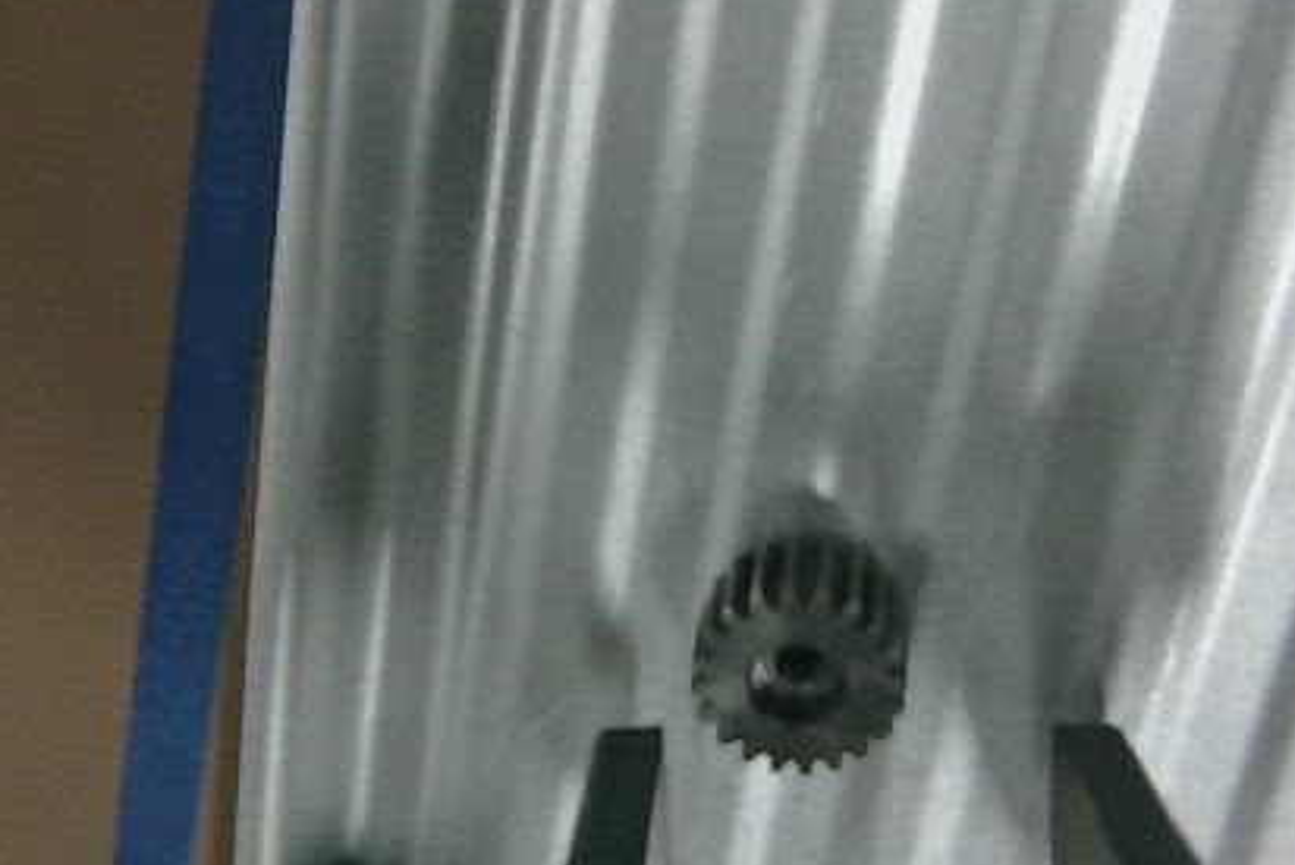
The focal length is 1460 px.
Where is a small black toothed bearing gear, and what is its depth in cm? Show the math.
Location: (799, 649)
Endpoints: (794, 762), (806, 532)
Apparent size = √((806 - 794)² + (762 - 532)²) = 230 px
Physical size ≈ 2.3 cm
Distance from the camera = focal length × physical size / apparent size = 1460 × 2.3 / 230 = 14.6 cm
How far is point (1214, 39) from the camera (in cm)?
13.3
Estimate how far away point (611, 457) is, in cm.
15.5
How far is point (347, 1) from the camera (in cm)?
14.3
